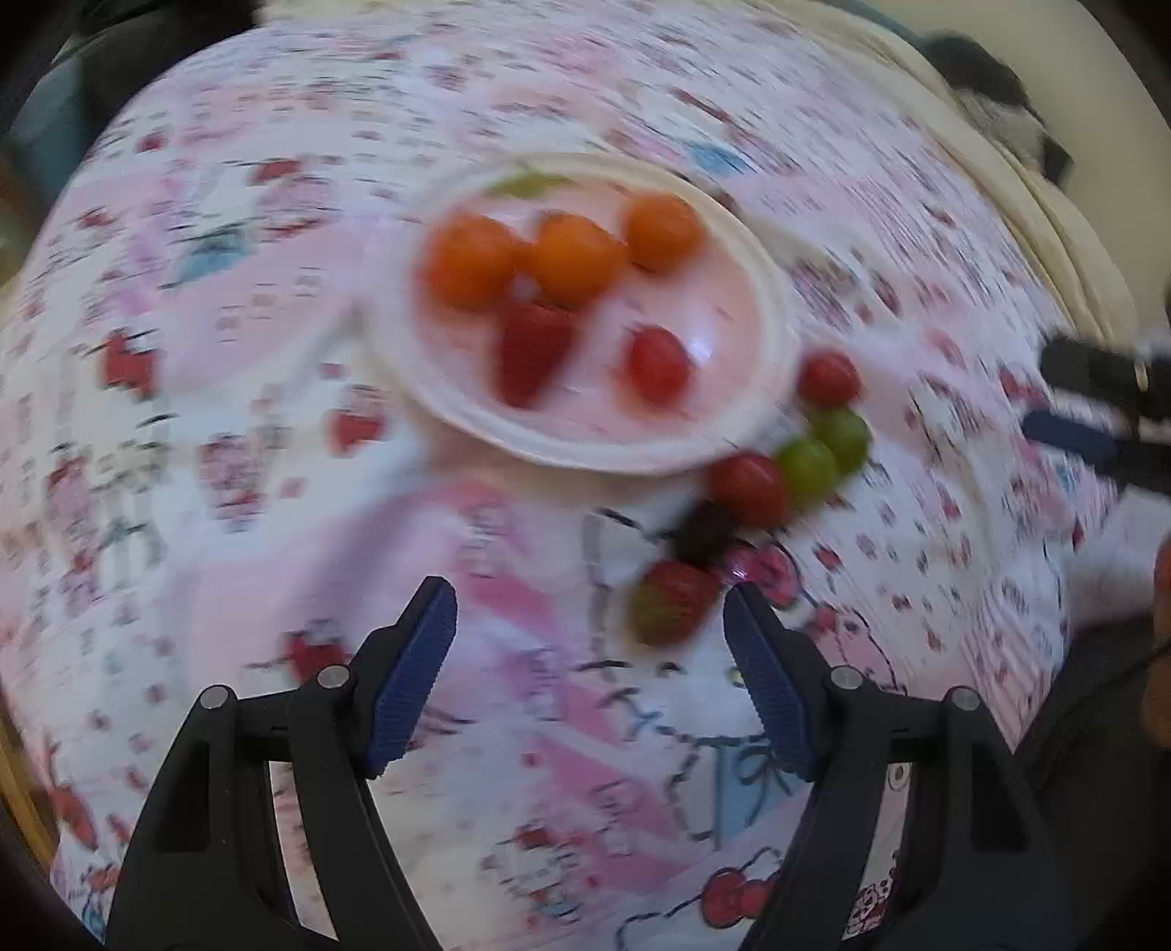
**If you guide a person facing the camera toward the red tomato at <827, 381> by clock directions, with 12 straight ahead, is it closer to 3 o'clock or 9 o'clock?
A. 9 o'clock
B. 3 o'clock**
A. 9 o'clock

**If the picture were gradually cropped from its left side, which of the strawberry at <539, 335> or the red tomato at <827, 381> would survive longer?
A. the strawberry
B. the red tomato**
B. the red tomato

